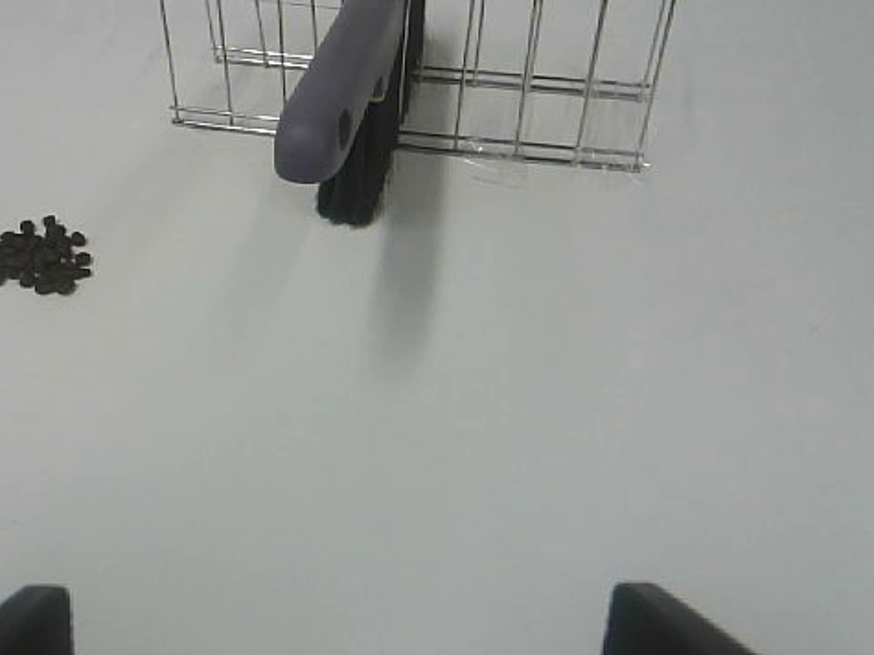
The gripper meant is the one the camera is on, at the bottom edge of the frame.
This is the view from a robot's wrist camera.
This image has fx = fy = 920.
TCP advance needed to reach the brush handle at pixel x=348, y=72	30 cm
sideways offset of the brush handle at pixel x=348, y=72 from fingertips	right by 1 cm
